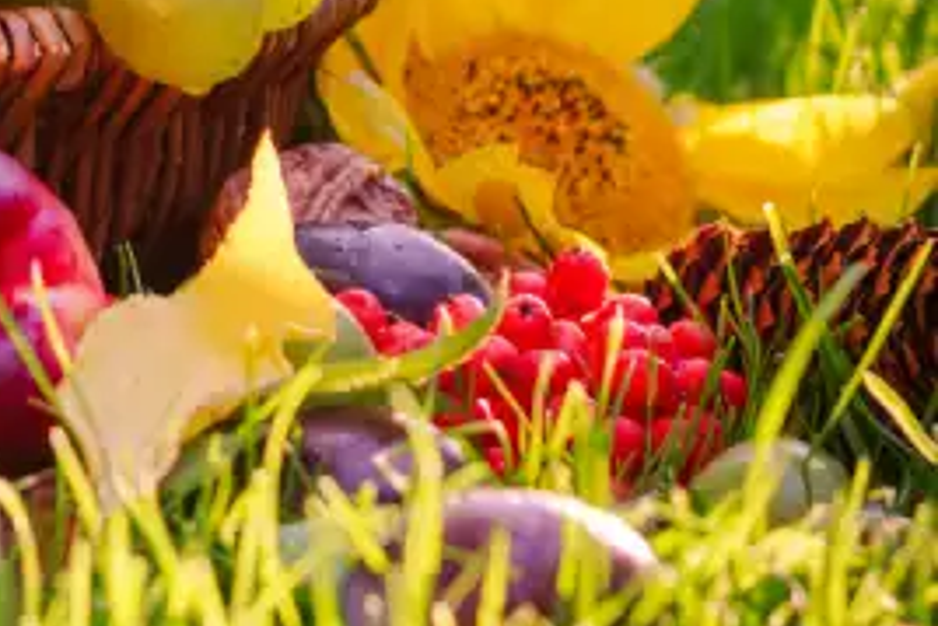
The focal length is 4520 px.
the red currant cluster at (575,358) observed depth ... 70.1 centimetres.
